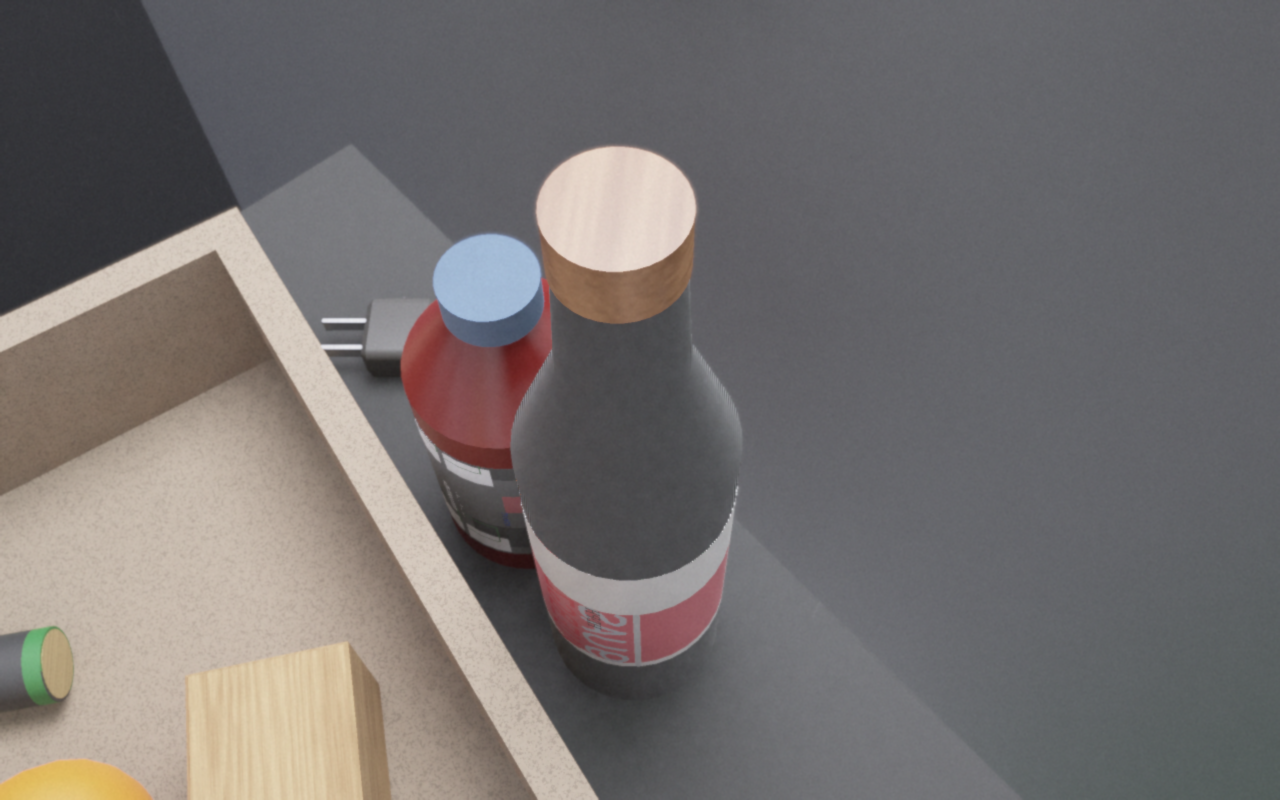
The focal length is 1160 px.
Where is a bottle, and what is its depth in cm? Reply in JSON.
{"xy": [626, 432], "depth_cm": 25.9}
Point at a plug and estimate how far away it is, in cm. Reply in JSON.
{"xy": [379, 334], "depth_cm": 45.8}
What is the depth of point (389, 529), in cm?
35.5
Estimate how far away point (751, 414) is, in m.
1.32
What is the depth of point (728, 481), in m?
0.29
